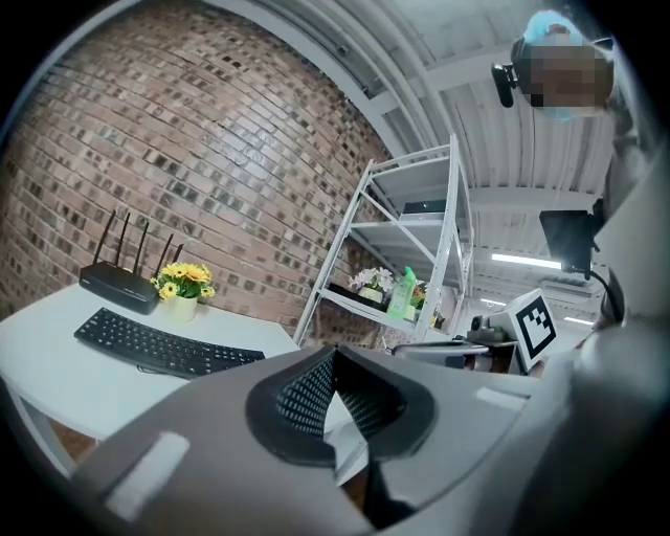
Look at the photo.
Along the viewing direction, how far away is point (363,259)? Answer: Around 45.4 inches
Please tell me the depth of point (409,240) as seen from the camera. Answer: Around 30.7 inches
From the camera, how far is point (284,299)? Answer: Around 31.5 inches
